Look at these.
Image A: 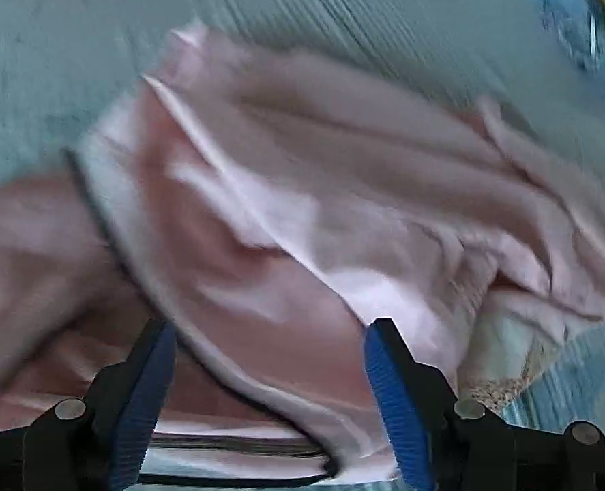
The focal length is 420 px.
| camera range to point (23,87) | 220 millimetres |
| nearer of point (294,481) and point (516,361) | point (294,481) |
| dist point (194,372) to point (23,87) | 217 millimetres |
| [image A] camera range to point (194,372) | 171 millimetres |
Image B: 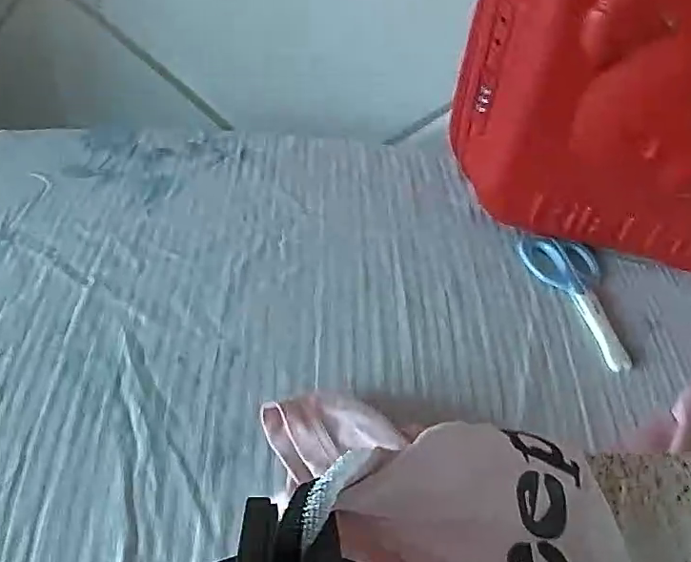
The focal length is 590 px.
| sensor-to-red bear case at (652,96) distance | 331 millimetres |
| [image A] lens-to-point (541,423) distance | 227 millimetres |
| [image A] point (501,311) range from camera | 226 millimetres |
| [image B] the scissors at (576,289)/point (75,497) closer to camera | point (75,497) |
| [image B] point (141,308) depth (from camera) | 334 millimetres |
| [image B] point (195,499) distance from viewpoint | 256 millimetres |
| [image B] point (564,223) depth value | 413 millimetres |
